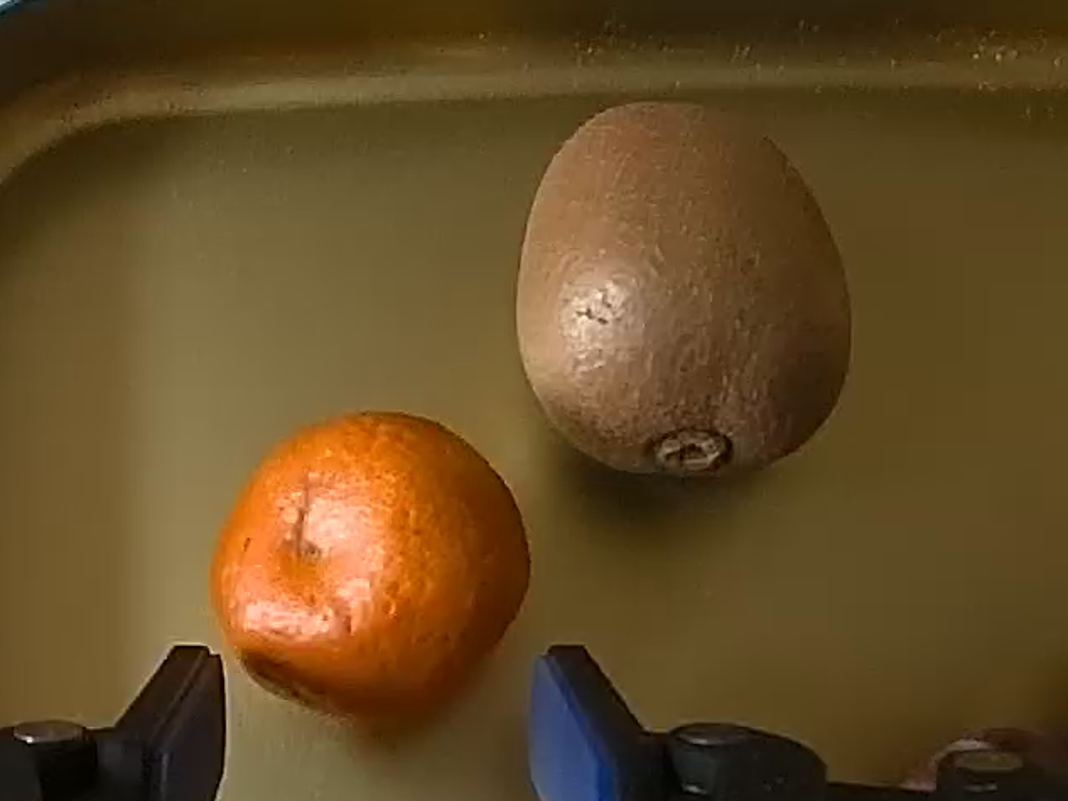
Q1. Would you say the large brown fuzzy kiwi near (684, 290) is wider than 0.063m?
1: Yes
2: No
A1. 2: No

Q2. The large brown fuzzy kiwi near (684, 290) stays where it is. Does the round orange mandarin near (370, 564) need to be moved left or right to reach it?
1: left
2: right
A2. 2: right

Q3. If someone slid the round orange mandarin near (370, 564) over to the large brown fuzzy kiwi near (684, 290), would it travel up or down in the frame?
1: down
2: up
A3. 2: up

Q4. Does the round orange mandarin near (370, 564) measure narrower than 0.02m?
1: Yes
2: No
A4. 2: No

